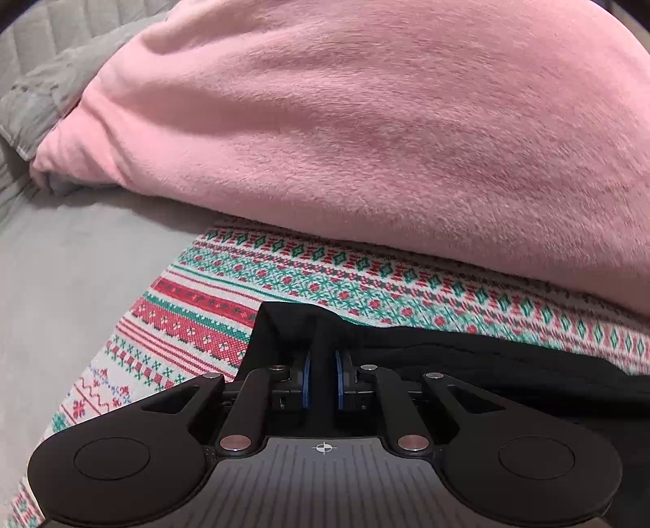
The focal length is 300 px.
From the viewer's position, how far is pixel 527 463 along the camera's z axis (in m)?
0.045

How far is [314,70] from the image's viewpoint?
0.190 meters

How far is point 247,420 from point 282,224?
198 millimetres

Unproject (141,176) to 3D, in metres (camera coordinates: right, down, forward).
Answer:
(-0.218, -0.124, 0.297)

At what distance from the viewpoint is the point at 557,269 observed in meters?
0.176

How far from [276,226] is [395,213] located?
113 mm

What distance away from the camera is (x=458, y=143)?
171mm

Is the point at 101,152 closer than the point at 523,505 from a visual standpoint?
No

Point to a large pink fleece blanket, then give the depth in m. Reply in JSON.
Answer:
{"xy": [386, 121], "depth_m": 0.184}

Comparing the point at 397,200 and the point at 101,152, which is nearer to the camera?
the point at 397,200

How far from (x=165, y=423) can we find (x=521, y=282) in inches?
9.38

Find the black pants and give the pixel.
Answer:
(466, 365)

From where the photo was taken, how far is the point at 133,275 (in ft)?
0.805

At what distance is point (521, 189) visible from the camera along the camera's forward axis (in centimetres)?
16.6

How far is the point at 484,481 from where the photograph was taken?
4.3 centimetres

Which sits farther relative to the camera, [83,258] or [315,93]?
[83,258]

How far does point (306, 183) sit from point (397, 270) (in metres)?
0.095

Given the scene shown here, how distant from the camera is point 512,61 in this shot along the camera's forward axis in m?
0.137

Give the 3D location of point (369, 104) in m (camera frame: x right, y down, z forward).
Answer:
(0.031, -0.122, 0.184)
